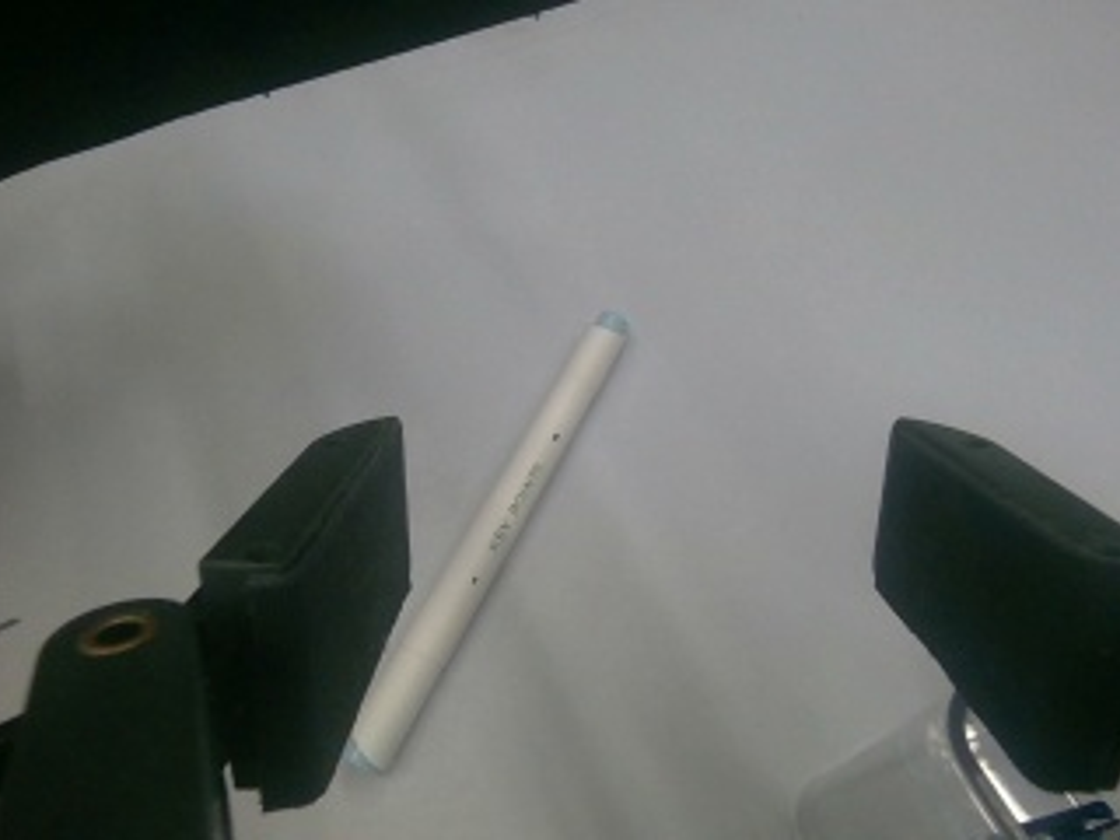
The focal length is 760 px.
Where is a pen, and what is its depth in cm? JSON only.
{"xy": [509, 526], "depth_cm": 20.9}
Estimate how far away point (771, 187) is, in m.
0.28
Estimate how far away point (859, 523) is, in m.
0.21
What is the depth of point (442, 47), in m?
0.35
